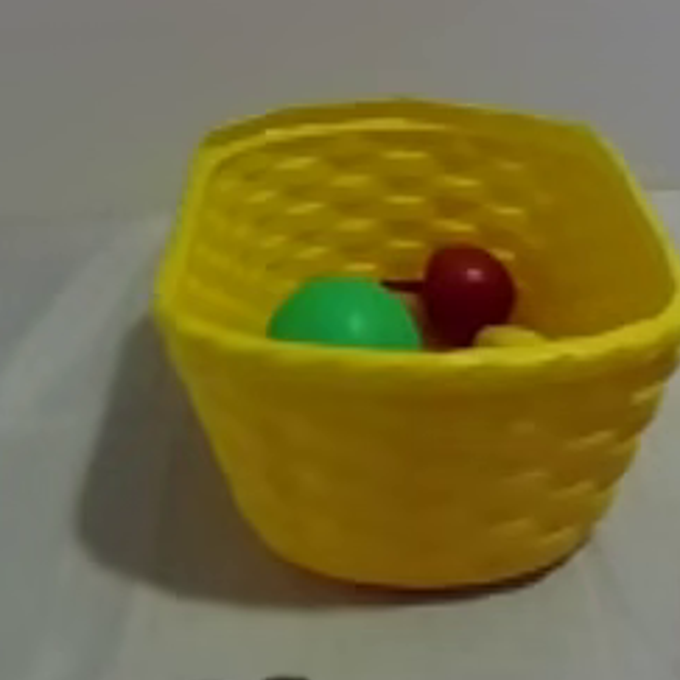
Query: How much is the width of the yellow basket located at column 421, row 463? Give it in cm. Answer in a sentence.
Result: The width of the yellow basket located at column 421, row 463 is 17.3 cm.
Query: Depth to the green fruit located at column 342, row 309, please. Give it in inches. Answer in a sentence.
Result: The green fruit located at column 342, row 309 appears at a camera distance of 17.9 in.
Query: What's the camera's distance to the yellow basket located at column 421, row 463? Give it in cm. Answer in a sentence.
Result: From the viewpoint of this photo, the yellow basket located at column 421, row 463 is 35.3 cm away.
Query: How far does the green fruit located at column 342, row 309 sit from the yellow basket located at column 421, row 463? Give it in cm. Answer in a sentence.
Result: The estimated distance from the green fruit located at column 342, row 309 to the yellow basket located at column 421, row 463 is 12.2 cm.
